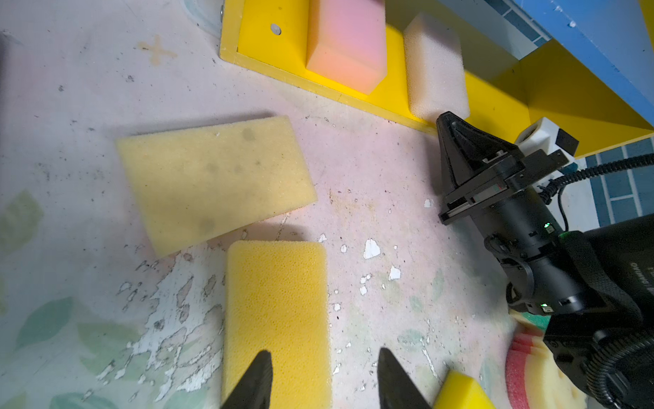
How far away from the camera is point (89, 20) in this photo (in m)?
0.168

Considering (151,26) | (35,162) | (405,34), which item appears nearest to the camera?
(35,162)

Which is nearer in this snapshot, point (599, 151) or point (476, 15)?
point (599, 151)

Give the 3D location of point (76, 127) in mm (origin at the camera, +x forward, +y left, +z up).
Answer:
(150, 156, 44)

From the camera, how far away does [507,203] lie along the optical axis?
21.1cm

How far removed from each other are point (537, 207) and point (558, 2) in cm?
13.5

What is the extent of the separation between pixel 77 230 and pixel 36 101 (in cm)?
7.7

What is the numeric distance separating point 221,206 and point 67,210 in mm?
86

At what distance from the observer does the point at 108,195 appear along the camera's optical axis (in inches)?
5.90

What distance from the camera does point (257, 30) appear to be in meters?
0.212

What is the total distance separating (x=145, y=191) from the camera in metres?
0.142

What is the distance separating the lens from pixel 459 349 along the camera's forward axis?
0.263 metres

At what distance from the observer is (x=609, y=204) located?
1.886ft

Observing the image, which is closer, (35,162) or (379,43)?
(35,162)

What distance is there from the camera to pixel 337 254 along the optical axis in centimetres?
21.5

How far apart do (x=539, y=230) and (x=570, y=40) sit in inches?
5.38

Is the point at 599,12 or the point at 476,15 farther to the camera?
the point at 476,15

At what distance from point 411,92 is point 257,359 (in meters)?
0.287

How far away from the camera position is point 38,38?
153mm

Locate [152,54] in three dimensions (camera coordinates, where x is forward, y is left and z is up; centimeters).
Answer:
(18.1, 12.8, 10.2)

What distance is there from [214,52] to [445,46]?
0.252 metres

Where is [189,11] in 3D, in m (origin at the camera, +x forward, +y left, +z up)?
(0.201, 0.110, 0.143)

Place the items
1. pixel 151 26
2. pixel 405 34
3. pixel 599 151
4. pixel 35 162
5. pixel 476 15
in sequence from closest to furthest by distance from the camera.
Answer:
1. pixel 35 162
2. pixel 151 26
3. pixel 405 34
4. pixel 599 151
5. pixel 476 15
